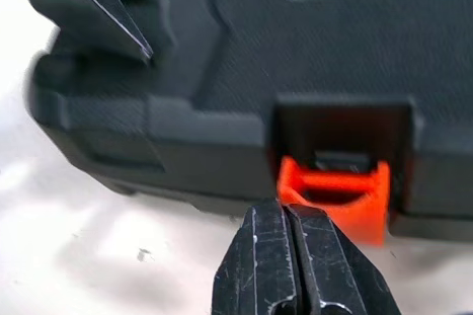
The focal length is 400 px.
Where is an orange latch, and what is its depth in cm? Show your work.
Pixel: (365, 218)
Edges: (279, 197), (387, 203)
Size in pixels = √((387 − 279)² + (203 − 197)²) = 108 px
Actual size ≈ 3.2 cm
Depth = focal length × actual size ÷ size in pixels = 400 × 3.2 ÷ 108 = 11.9 cm
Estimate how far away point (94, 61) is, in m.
0.152
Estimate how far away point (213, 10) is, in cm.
14.7
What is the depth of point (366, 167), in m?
0.124
